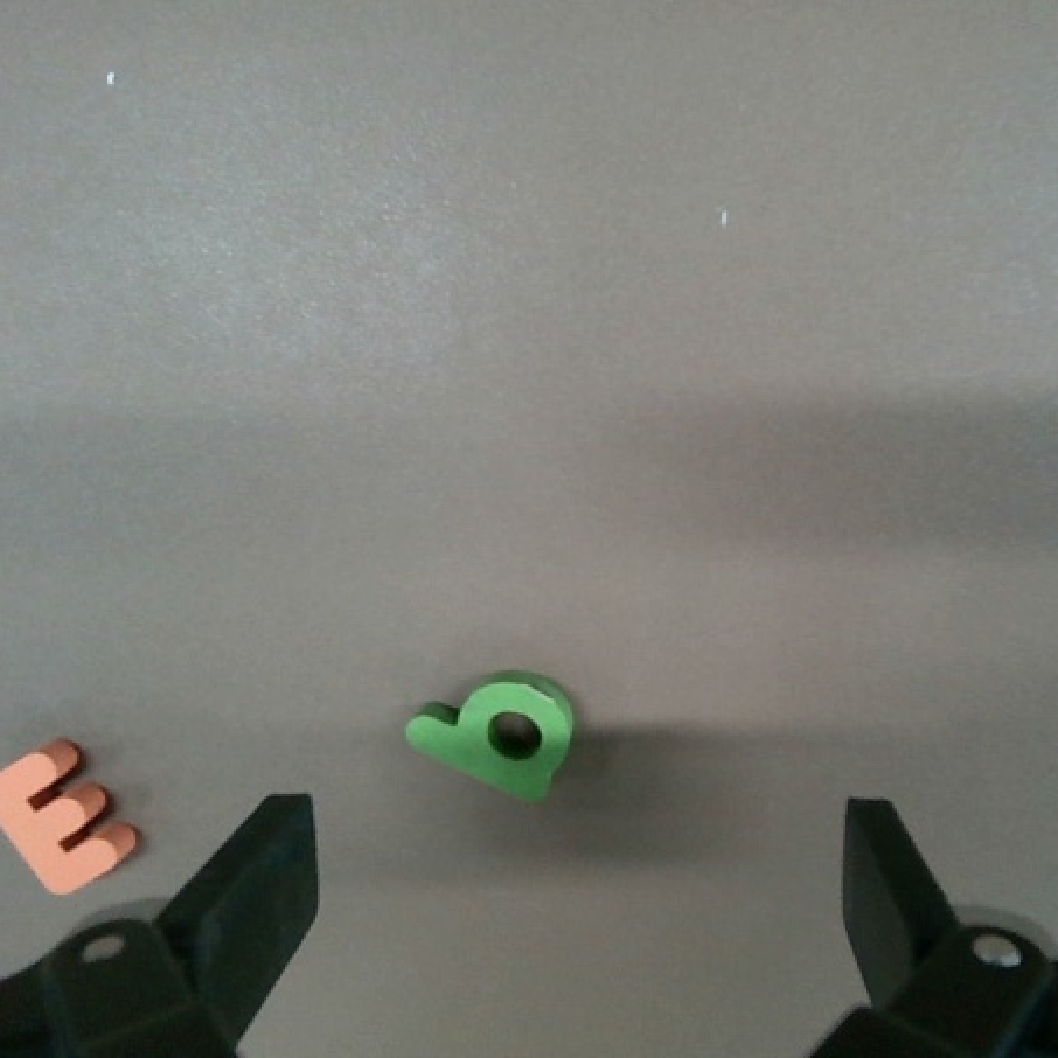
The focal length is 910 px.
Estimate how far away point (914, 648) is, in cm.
19.2
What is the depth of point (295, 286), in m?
0.18
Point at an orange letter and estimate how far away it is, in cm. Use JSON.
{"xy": [57, 816], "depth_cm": 20.1}
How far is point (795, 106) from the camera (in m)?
0.17
